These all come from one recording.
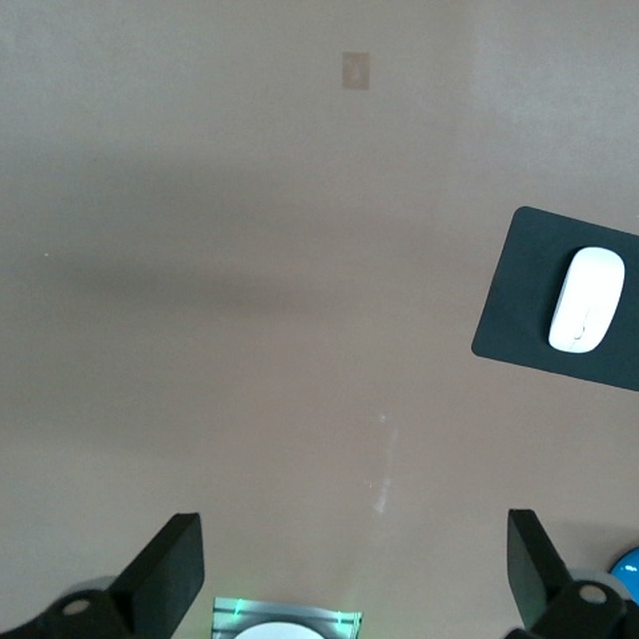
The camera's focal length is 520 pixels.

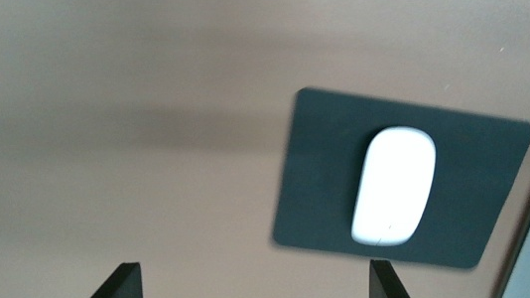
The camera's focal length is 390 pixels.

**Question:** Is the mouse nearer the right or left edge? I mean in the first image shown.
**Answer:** right

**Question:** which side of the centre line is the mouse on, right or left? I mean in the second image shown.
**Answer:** right

